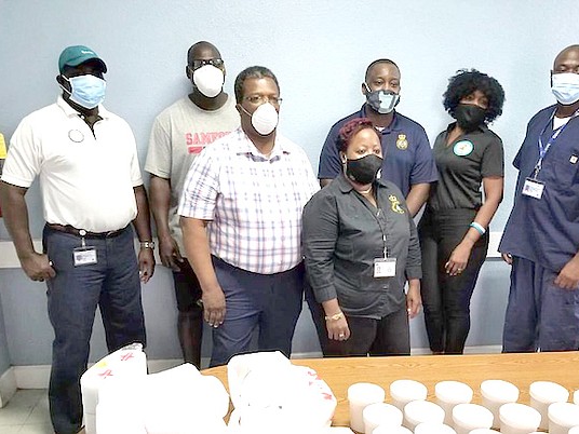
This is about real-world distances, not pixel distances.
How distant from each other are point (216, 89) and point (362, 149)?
81cm

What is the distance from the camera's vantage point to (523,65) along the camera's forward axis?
252 centimetres

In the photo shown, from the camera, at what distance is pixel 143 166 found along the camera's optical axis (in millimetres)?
2534

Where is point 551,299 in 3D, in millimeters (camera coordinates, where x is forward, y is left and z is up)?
(1989, -1119, -353)

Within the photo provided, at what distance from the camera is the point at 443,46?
2497 mm

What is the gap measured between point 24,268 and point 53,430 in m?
0.82

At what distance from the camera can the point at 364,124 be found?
1.81 m

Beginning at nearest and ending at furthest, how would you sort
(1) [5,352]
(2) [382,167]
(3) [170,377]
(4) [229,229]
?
(3) [170,377] → (4) [229,229] → (2) [382,167] → (1) [5,352]

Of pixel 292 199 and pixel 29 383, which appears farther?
pixel 29 383

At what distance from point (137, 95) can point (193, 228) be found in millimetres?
1034

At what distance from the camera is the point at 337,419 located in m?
1.11

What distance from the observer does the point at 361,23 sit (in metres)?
2.45

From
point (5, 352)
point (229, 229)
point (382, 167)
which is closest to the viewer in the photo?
point (229, 229)

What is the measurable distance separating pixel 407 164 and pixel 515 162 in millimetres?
557

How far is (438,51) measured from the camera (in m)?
2.50

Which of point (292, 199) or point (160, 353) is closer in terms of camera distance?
point (292, 199)

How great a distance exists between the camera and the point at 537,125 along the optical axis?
83.2 inches

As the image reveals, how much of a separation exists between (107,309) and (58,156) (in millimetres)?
743

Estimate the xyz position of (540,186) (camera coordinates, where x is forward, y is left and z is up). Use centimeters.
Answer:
(198, -107, 13)

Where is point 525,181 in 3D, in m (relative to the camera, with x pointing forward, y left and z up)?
(2.06, -1.04, 0.16)

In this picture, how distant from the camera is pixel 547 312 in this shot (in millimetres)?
2007

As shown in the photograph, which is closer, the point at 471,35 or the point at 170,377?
the point at 170,377

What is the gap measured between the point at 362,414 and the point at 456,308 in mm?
1519
